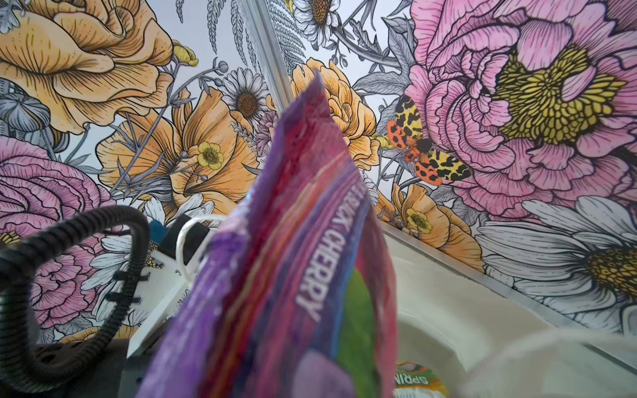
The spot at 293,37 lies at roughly 45.3cm from the camera.
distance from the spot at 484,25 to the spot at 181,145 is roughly 52.2cm
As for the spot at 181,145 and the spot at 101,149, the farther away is the spot at 181,145.
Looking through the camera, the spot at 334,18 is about 36.2cm away.
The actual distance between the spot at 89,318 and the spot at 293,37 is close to 71.2cm.
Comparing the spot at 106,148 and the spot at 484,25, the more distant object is the spot at 106,148.
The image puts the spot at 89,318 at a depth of 48.8cm.
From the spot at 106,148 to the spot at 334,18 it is 45.0cm.
